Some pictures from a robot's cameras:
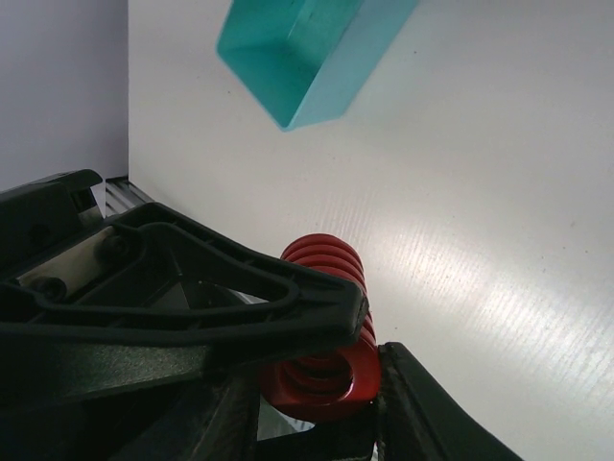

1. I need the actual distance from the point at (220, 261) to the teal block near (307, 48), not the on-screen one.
The Euclidean distance from the point at (220, 261) to the teal block near (307, 48) measures 11.5 in.
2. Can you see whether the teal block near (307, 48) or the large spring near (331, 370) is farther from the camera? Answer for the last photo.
As for the teal block near (307, 48) and the large spring near (331, 370), the farther away is the teal block.
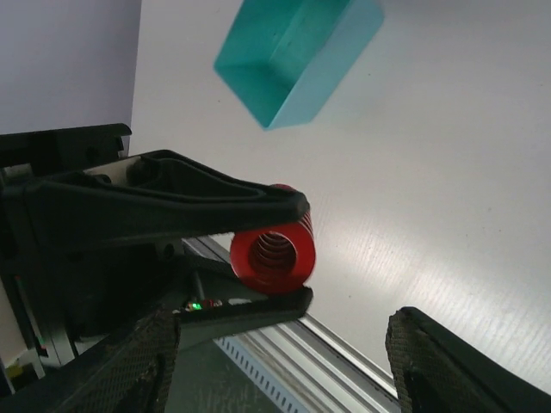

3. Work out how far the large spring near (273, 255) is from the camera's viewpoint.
Along the camera's viewing axis, the large spring near (273, 255) is 4.6 in out.
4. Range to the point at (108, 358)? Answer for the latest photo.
From the look of it, the point at (108, 358) is 2.4 in from the camera.
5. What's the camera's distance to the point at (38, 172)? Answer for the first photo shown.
Along the camera's viewing axis, the point at (38, 172) is 22.6 in out.
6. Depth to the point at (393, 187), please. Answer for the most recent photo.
Seen from the camera, the point at (393, 187) lies at a depth of 12.8 in.
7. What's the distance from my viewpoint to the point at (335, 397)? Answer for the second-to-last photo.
The depth of the point at (335, 397) is 3.2 in.
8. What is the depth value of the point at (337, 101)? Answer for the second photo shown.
Relative to the camera, the point at (337, 101) sits at a depth of 13.7 in.
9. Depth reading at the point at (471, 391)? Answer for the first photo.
The point at (471, 391) sits 12.3 in from the camera.
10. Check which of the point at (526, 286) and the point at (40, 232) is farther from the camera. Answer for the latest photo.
Between the point at (40, 232) and the point at (526, 286), the one that lies farther from the camera is the point at (526, 286).
